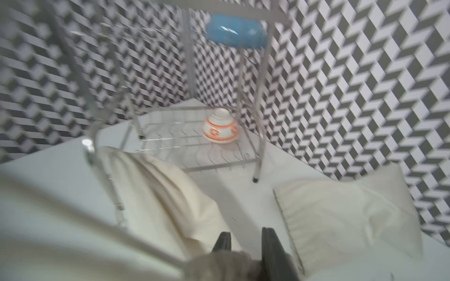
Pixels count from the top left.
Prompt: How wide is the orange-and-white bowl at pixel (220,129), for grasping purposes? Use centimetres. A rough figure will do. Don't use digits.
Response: ten centimetres

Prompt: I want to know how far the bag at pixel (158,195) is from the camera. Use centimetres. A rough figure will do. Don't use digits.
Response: nineteen centimetres

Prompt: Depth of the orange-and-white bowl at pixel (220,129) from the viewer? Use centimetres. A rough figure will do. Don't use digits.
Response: forty-five centimetres

